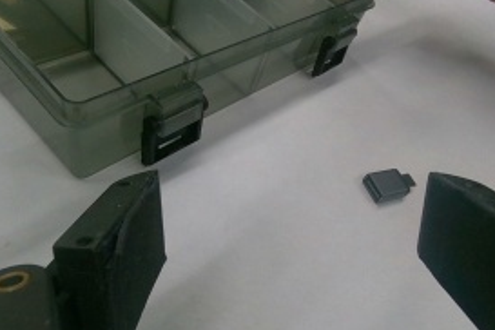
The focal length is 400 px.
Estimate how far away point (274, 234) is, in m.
0.162
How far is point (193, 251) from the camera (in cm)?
14.7
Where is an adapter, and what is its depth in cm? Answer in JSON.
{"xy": [388, 185], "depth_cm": 18.8}
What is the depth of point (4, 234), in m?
0.131
